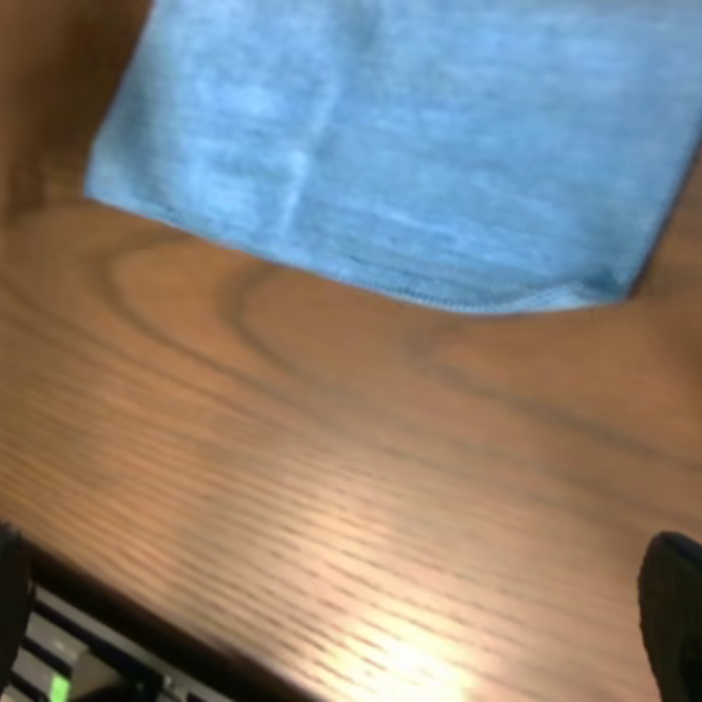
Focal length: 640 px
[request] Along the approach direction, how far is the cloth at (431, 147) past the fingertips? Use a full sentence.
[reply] Ignoring sideways offset, the cloth at (431, 147) is ahead of the fingertips along the approach axis by 205 millimetres.
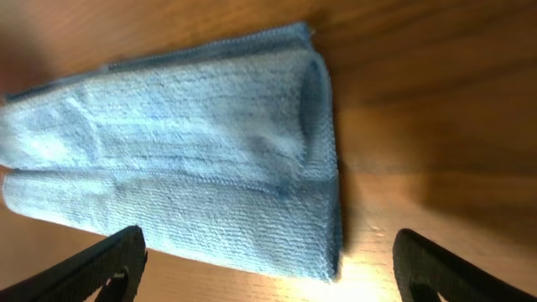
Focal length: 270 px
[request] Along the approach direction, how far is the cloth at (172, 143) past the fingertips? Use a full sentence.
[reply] Ignoring sideways offset, the cloth at (172, 143) is ahead of the fingertips along the approach axis by 63 millimetres.
